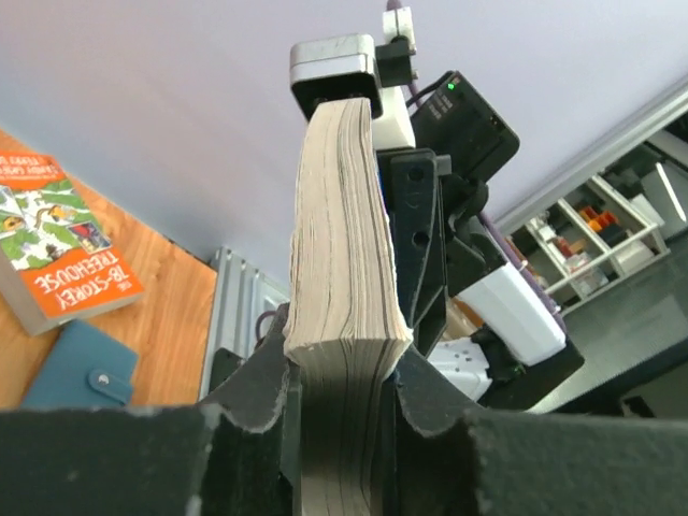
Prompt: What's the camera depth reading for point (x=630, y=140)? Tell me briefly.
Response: Roughly 68.7 cm.

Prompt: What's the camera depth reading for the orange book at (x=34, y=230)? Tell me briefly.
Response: Roughly 45.7 cm.

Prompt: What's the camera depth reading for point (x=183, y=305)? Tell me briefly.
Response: Roughly 59.9 cm.

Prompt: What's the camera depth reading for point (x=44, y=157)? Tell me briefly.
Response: Roughly 53.2 cm.

